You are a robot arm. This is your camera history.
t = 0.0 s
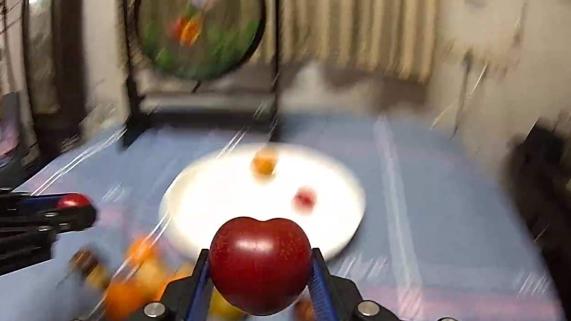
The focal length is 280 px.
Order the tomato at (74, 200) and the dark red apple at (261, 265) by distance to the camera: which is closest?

Going with the dark red apple.

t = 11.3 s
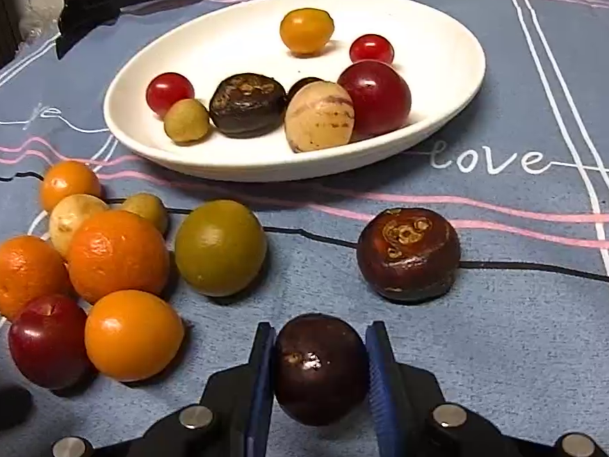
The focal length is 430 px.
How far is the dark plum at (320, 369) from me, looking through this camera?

The camera is 10.4 centimeters from the dark plum at (320, 369).

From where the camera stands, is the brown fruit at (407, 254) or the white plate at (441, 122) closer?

It's the brown fruit.

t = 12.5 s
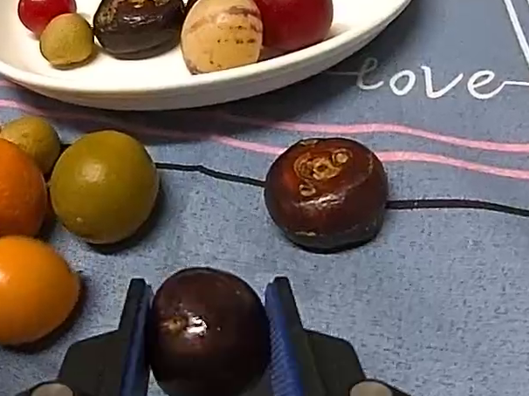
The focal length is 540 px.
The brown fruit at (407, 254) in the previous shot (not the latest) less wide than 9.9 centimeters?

Yes.

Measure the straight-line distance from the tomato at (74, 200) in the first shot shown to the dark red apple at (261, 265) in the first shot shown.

Just about 18.1 centimeters.

